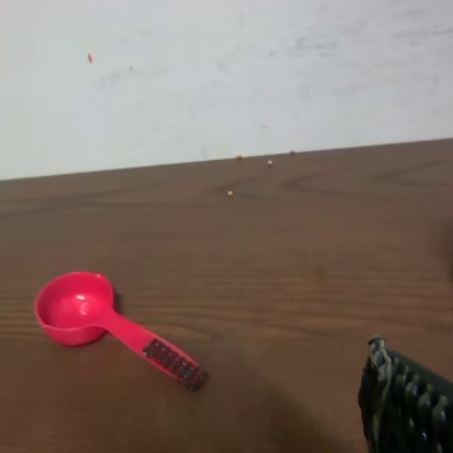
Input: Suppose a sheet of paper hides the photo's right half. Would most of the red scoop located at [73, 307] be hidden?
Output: no
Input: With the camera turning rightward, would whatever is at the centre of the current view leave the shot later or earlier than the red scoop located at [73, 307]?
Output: later
